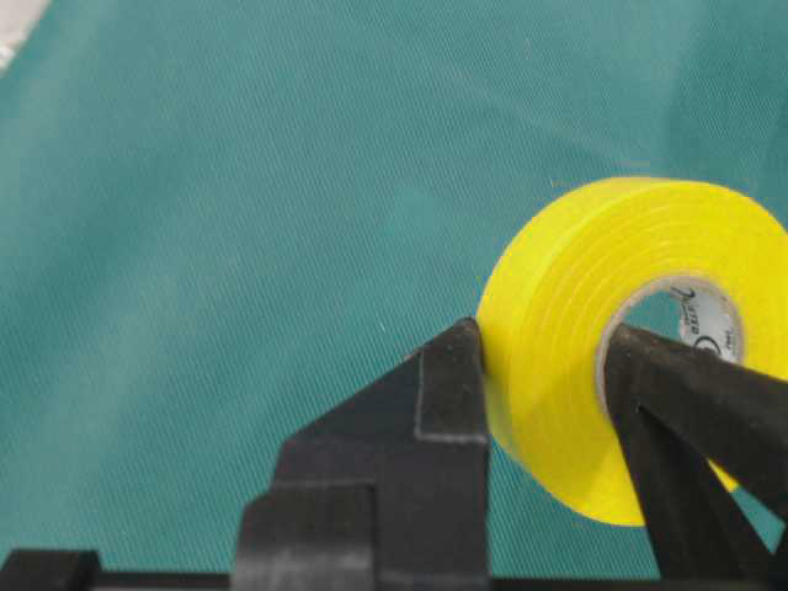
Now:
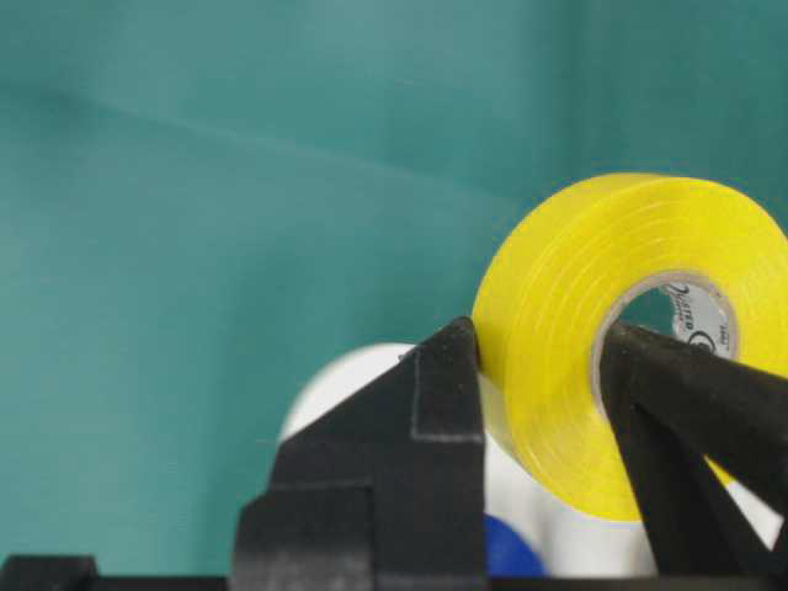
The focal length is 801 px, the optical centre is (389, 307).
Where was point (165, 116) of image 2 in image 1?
out of view
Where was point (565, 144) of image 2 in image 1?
out of view
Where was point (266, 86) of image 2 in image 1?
out of view
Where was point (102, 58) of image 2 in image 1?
out of view
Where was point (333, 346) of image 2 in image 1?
out of view
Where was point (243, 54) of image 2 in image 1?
out of view
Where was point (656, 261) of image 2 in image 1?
moved
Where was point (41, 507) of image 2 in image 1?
out of view
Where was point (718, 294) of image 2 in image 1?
moved
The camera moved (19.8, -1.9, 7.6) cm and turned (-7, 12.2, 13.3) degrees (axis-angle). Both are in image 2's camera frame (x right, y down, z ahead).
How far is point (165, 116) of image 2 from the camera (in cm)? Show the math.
Match in image 1: out of view, so can't triangulate
Depth by eye ~ 24.7 cm
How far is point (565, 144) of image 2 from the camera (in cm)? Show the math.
Match in image 1: out of view, so can't triangulate
Depth by eye ~ 31.2 cm
